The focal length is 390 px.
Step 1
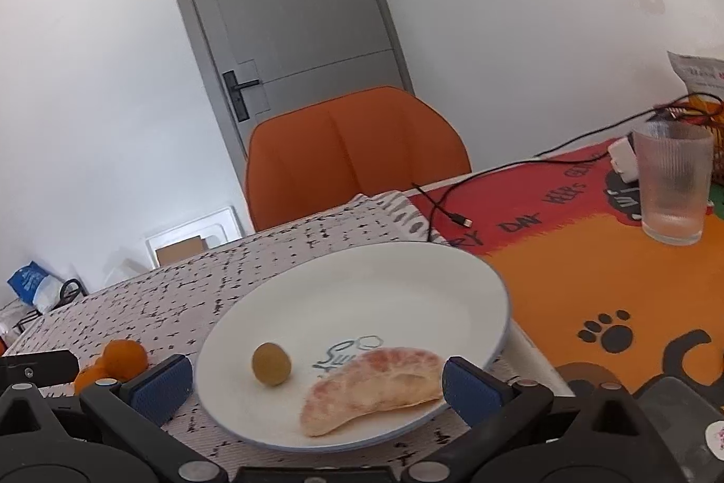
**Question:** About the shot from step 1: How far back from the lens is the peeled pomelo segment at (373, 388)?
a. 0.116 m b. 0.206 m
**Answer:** b.

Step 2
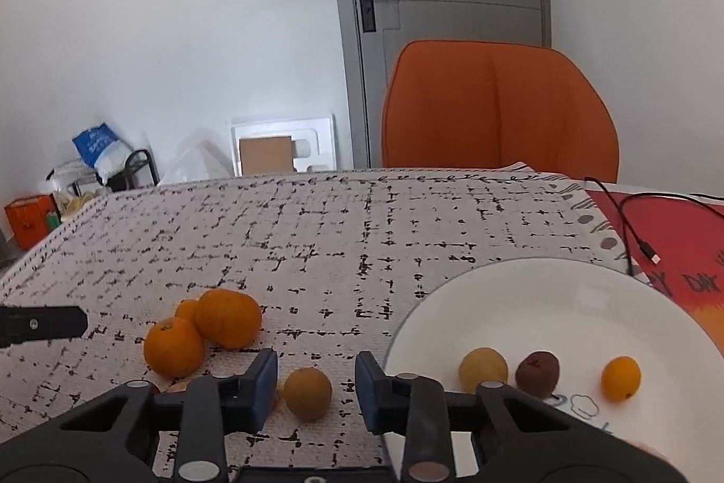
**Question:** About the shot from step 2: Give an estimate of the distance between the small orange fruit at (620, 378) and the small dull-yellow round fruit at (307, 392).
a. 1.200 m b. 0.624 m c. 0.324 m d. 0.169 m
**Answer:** d.

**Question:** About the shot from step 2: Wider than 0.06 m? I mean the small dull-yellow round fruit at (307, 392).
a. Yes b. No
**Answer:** b.

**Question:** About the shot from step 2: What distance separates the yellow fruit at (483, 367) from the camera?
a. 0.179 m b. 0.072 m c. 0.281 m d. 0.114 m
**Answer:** a.

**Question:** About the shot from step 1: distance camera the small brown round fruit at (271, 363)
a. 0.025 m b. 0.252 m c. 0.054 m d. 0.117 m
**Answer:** b.

